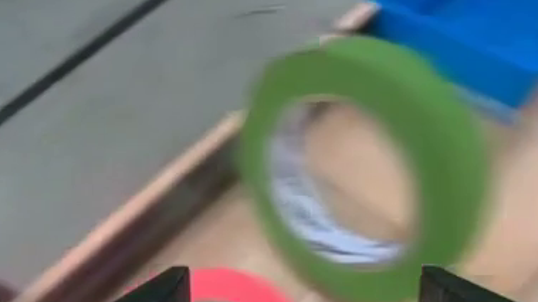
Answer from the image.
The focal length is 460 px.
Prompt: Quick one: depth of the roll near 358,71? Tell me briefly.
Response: From the lens, the roll near 358,71 is about 16.7 cm away.

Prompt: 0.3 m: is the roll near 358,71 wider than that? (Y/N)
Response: N.

